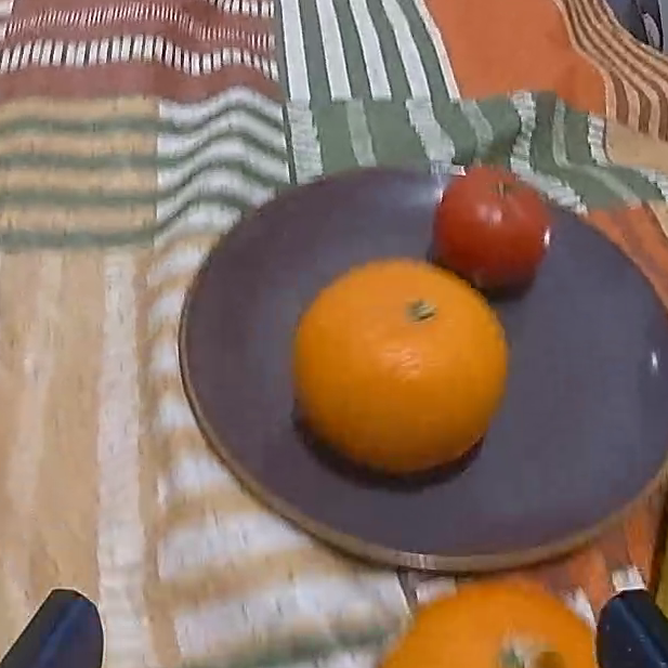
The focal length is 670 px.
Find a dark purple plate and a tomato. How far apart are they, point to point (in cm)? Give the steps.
Dark purple plate: at (587, 427), depth ≈ 22.9 cm
Tomato: at (490, 222), depth ≈ 24.4 cm
Offset in the image plane ≈ 8.4 cm
Depth offset = 24.4 − 22.9 = 1.5 cm
Total distance = √(offset in the image plane² + depth offset²) = √(8.4² + 1.5²) = 8.5 cm
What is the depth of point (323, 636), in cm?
18.1
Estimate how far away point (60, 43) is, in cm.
31.3
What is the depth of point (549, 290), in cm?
27.0
